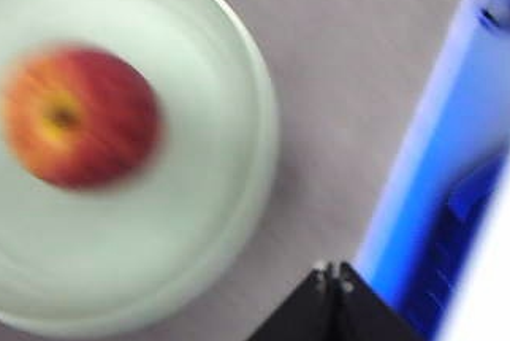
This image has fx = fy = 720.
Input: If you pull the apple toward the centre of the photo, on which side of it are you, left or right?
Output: right
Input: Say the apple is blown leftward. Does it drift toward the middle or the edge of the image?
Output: the edge
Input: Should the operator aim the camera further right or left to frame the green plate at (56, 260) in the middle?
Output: left
